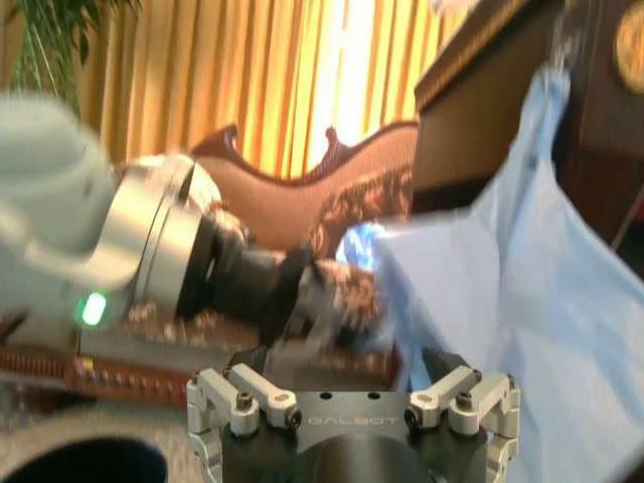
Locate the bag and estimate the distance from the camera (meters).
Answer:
(522, 302), 0.239 meters

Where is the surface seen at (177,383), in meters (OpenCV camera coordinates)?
(-0.456, 0.316, 1.006)

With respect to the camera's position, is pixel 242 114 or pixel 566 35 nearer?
pixel 566 35

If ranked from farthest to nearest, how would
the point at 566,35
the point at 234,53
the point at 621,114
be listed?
the point at 234,53
the point at 566,35
the point at 621,114

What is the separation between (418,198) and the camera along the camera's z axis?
0.637m

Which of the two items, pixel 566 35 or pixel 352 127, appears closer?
pixel 566 35

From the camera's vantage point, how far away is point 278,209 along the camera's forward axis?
180.6 centimetres

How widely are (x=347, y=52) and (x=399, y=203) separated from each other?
1.225 metres

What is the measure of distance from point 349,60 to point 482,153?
7.291 feet

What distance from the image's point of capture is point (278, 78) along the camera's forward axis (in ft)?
7.852

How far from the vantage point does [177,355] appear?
1.011 metres

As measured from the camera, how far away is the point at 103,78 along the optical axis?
2346 millimetres

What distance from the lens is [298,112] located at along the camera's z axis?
2398 millimetres

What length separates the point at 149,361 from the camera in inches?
39.89

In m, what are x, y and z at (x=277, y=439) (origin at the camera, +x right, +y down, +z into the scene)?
(-0.018, 0.054, 0.124)

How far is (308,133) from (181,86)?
95.9 centimetres

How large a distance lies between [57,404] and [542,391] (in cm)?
136.0

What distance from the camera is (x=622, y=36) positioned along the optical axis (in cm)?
24.0
